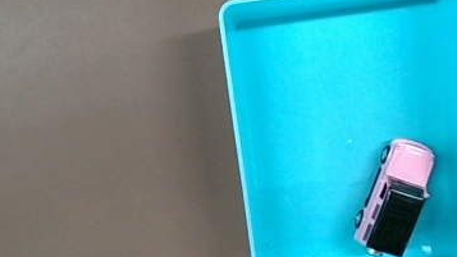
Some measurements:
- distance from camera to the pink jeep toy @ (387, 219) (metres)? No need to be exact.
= 0.51
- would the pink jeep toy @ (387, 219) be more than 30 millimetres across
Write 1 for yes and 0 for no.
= 1
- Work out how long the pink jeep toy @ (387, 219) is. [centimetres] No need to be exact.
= 12
